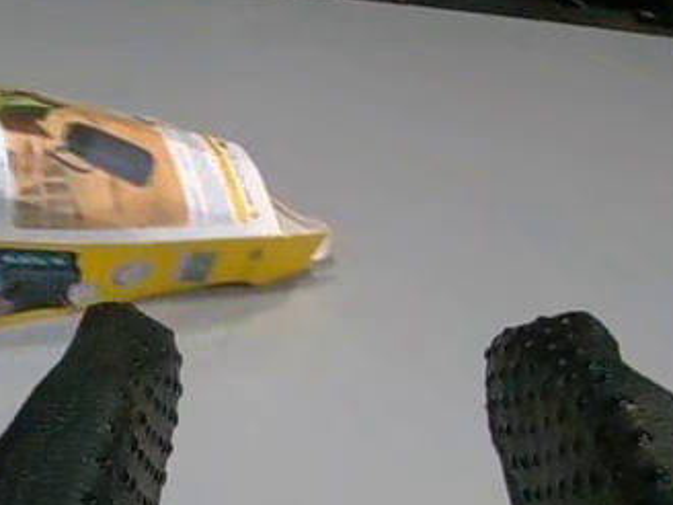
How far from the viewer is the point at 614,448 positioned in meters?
0.075

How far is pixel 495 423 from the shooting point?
0.108m

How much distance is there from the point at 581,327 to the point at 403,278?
0.730 ft

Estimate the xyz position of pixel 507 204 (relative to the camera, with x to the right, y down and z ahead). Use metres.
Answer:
(0.078, -0.022, 0.394)

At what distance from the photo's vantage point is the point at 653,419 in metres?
0.075

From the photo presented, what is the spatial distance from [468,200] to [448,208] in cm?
1.7

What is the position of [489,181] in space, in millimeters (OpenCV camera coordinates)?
(73, -34, 413)

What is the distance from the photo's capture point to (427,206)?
37.4 centimetres

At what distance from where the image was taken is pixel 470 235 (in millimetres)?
357

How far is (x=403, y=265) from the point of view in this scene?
32.2 centimetres

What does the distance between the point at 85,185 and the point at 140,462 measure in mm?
166

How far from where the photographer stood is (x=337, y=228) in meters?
0.337

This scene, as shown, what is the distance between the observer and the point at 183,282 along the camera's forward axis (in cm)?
26.2

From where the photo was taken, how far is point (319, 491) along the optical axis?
20.7 centimetres

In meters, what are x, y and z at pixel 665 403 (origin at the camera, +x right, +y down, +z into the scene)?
(0.030, 0.014, 0.078)
